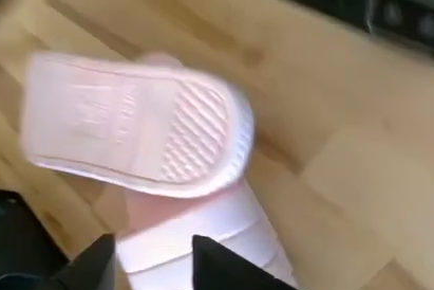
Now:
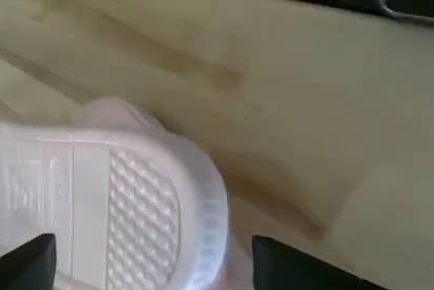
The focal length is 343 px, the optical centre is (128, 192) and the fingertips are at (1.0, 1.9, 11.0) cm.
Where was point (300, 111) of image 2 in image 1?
[303, 87]
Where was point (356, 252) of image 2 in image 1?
[322, 183]
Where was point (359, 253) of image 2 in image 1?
[324, 184]
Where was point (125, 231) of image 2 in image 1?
[182, 138]
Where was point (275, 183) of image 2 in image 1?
[275, 134]
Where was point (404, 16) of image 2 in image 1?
[380, 36]
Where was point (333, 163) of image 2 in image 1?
[318, 124]
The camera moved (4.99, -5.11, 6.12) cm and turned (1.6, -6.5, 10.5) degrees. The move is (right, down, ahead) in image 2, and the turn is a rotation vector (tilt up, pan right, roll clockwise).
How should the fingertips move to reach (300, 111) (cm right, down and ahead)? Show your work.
In image 1: (303, 87)
Lens distortion: small
Without the rotation = (303, 87) rotated by (-1.6, 6.5, -10.5) degrees = (330, 56)
Disparity in y = 56 - 111 = -55 px
Pixels from centre = 56 - 192 = -136 px
Depth = (focal length * move down - pixels from centre * move ahead) / disparity = (343 * (-5.11) - (-136) * 6.12) / (-55) = (-1752.73 - (-832.32)) / (-55) = -920.41 / (-55) = 16.7 cm
Right of the camera = (x - centre x) * depth / focal length = (300 - 128) * 16.7 / 343 = 8.4 cm
Down from the camera = (y - centre y) * depth / focal length = (111 - 192) * 16.7 / 343 = -3.9 cm
Offset = (right, down, depth) - fingertips = (8.4, -3.9, 16.7) - (1.0, 1.9, 11.0) = (7.4, -5.8, 5.7) cm
Would the fingertips close on that exact spot? no
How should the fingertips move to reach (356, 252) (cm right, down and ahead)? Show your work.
In image 1: (322, 183)
Lens distortion: small
Without the rotation = (322, 183) rotated by (-1.6, 6.5, -10.5) degrees = (372, 151)
Disparity in y = 151 - 252 = -101 px
Pixels from centre = 151 - 192 = -41 px
Depth = (focal length * move down - pixels from centre * move ahead) / disparity = (343 * (-5.11) - (-41) * 6.12) / (-101) = (-1752.73 - (-250.92)) / (-101) = -1501.81 / (-101) = 14.9 cm
Right of the camera = (x - centre x) * depth / focal length = (356 - 128) * 14.9 / 343 = 9.9 cm
Down from the camera = (y - centre y) * depth / focal length = (252 - 192) * 14.9 / 343 = 2.6 cm
Offset = (right, down, depth) - fingertips = (9.9, 2.6, 14.9) - (1.0, 1.9, 11.0) = (8.9, 0.7, 3.9) cm
Would the fingertips close on that exact spot? no
